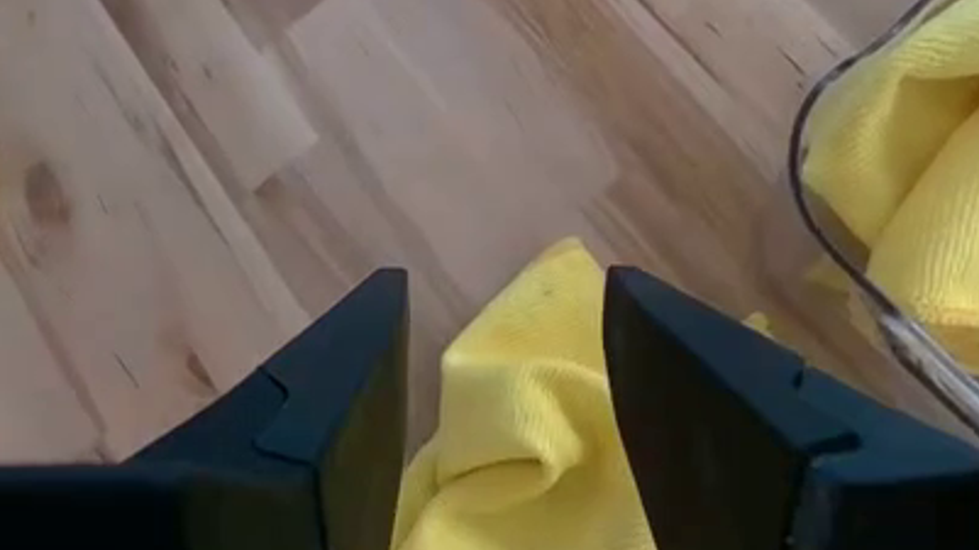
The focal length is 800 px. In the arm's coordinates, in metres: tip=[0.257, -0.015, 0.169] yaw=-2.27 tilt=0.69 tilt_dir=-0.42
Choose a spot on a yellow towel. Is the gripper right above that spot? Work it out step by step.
Yellow towel: pixel (548, 299)
Spot straight below the gripper: (579, 360)
Error right in the picture: about -0.012 m
Error up in the picture: about 0.022 m
Picture right, in the arm's axes = (cos(yaw), sin(yaw)) = (cos(-2.27), sin(-2.27)) = (-0.644, -0.765)
Picture up, in the arm's axes = (-sin(yaw), cos(yaw)) = (0.765, -0.644)
Move = error right * picture right + error up * picture up = -0.012 * (-0.644, -0.765) + 0.022 * (0.765, -0.644) = (0.025, -0.005) m
New position = tip + move = (0.257, -0.015) + (0.025, -0.005) = (0.282, -0.020) m
Distance to move = sqrt(0.025^2 + (-0.005)^2) = 0.025 m
Lined up (within 0.02 m)? 0.025 >= 0.02, so no
